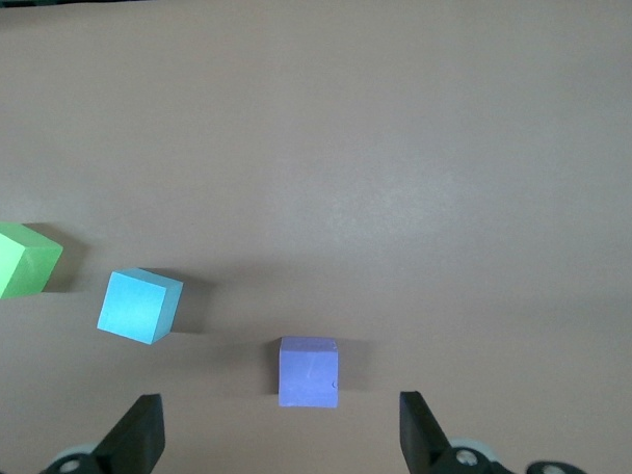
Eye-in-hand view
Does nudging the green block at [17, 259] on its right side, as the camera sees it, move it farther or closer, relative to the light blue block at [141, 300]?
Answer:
farther
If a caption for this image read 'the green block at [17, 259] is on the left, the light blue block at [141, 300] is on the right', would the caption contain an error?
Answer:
no
